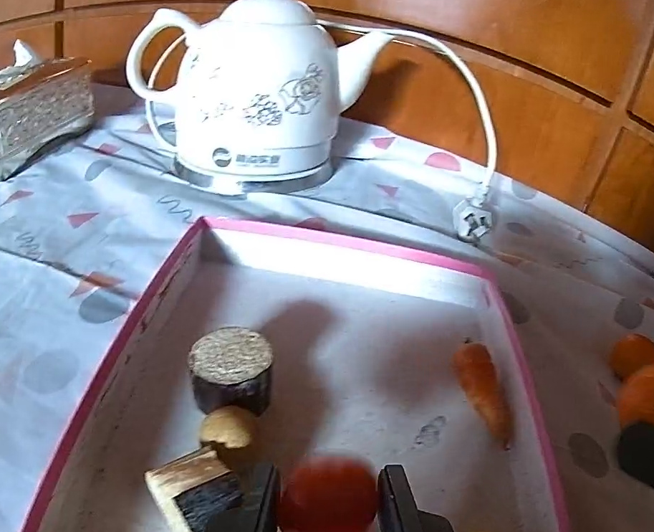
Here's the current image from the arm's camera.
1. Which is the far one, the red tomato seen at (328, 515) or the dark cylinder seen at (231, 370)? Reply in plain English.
Between the dark cylinder seen at (231, 370) and the red tomato seen at (328, 515), the one that lies farther from the camera is the dark cylinder.
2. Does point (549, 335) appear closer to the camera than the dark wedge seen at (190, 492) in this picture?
Nope.
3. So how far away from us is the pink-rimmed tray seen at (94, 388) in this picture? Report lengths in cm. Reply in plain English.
The pink-rimmed tray seen at (94, 388) sits 15.2 cm from the camera.
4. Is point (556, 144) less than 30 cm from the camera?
Nope.
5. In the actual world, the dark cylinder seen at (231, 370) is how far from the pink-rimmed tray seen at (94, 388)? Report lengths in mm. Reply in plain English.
The estimated distance from the pink-rimmed tray seen at (94, 388) to the dark cylinder seen at (231, 370) is 57 mm.
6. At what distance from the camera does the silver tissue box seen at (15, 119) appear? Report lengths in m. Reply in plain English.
The range from the camera to the silver tissue box seen at (15, 119) is 0.355 m.
